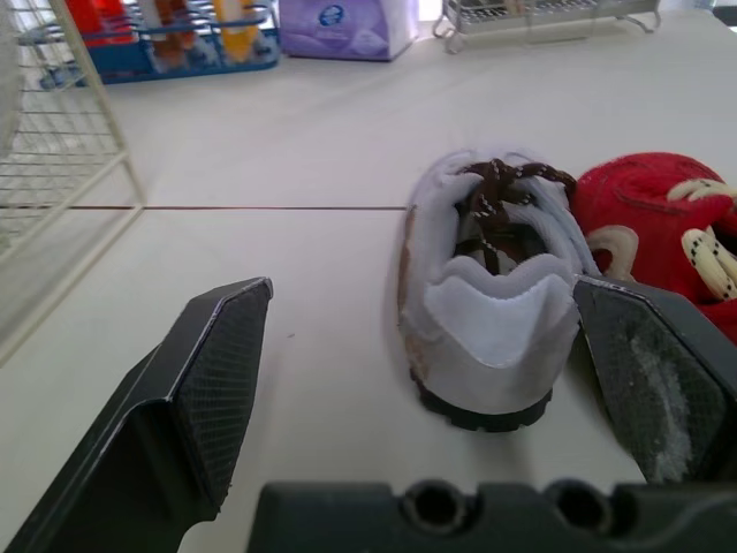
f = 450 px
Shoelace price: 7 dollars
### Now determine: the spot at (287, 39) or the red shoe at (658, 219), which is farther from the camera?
the spot at (287, 39)

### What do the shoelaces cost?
7 dollars

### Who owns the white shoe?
I can't tell from the photo who owns the white shoe.

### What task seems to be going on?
Picking up or arranging shoes

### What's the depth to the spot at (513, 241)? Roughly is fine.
around 15 cm

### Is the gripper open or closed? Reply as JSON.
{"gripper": "open"}

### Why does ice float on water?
Ice floats because it is less dense than liquid water.

